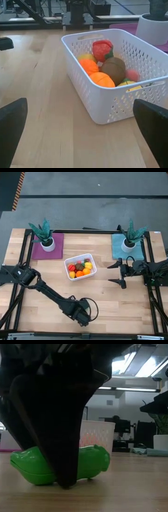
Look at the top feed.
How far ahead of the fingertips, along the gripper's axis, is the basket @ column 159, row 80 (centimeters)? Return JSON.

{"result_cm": 9.6}

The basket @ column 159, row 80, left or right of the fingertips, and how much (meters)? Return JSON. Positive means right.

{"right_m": 0.116}

